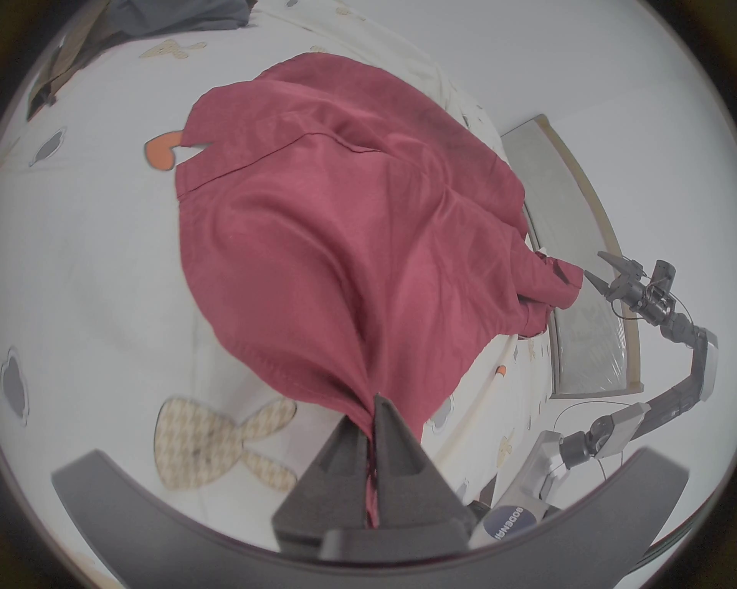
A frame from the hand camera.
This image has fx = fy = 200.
quick q: pixel 396,176 under 0.3 metres from the cam? True or false? true
Is pixel 436,150 located more distant from the camera compared to pixel 533,211? True or false? false
farther from camera: pixel 364,199 or pixel 398,241? Answer in a sentence. Pixel 398,241 is more distant.
If you measured straight from pixel 396,176 to pixel 504,445 with a ruler, what would you get, in m? Round it. Answer in a sentence. It's about 0.44 metres.
Is pixel 234,459 more remote from the camera than pixel 504,445? True or false? false
